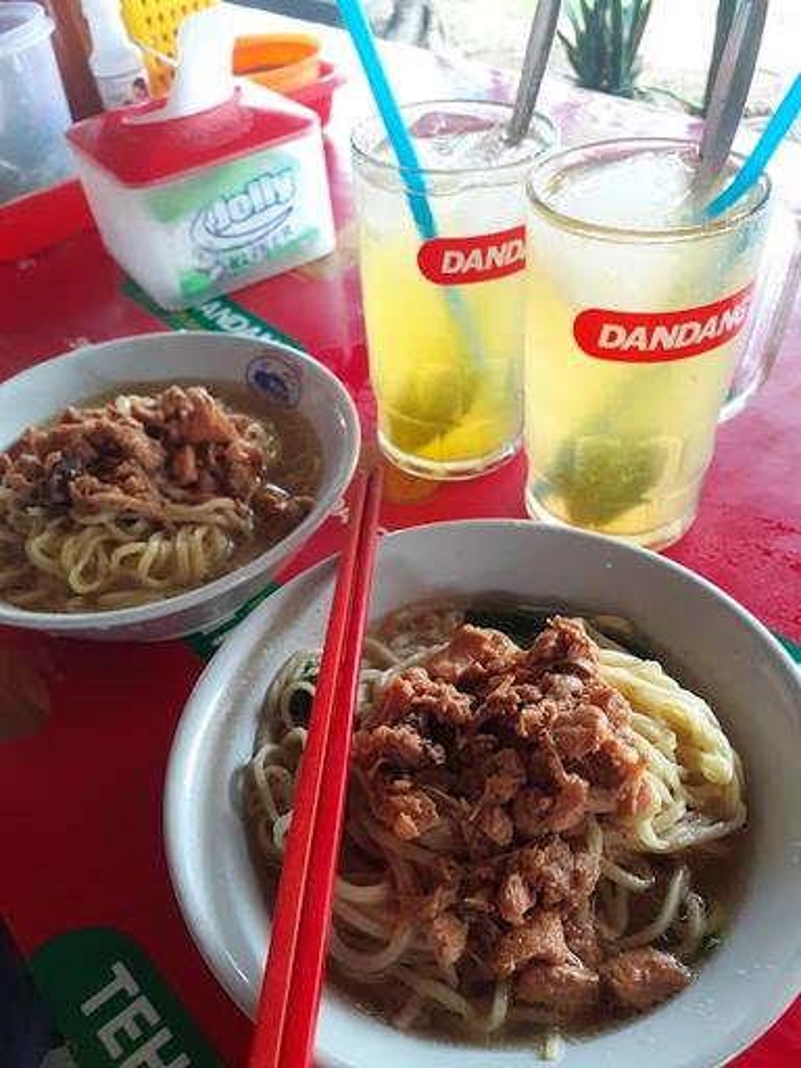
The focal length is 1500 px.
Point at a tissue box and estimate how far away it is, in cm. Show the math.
Position in the image: (207, 192)
Edges: (86, 190), (328, 195)
Size in the image = √((328 - 86)² + (195 - 190)²) = 242 px
Physical size ≈ 11.7 cm
Distance from the camera = focal length × physical size / size in the image = 1500 × 11.7 / 242 = 72.5 cm
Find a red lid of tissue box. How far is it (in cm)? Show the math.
Position in the image: (182, 138)
Edges: (78, 149), (318, 124)
Size in the image = √((318 - 78)² + (149 - 124)²) = 241 px
Physical size ≈ 11.4 cm
Distance from the camera = focal length × physical size / size in the image = 1500 × 11.4 / 241 = 71.0 cm
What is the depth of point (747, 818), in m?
0.472
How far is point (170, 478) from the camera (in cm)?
59.9
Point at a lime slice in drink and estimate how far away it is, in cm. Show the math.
Position in the image: (612, 474)
Edges: (553, 493), (681, 451)
Size in the image = √((681 - 553)² + (493 - 451)²) = 135 px
Physical size ≈ 4.9 cm
Distance from the camera = focal length × physical size / size in the image = 1500 × 4.9 / 135 = 54.4 cm
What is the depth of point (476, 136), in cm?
57.5
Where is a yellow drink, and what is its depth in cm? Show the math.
Position in the image: (630, 338)
Edges: (614, 535), (635, 142)
Size in the image = √((635 - 614)² + (535 - 142)²) = 394 px
Physical size ≈ 13.6 cm
Distance from the camera = focal length × physical size / size in the image = 1500 × 13.6 / 394 = 51.8 cm
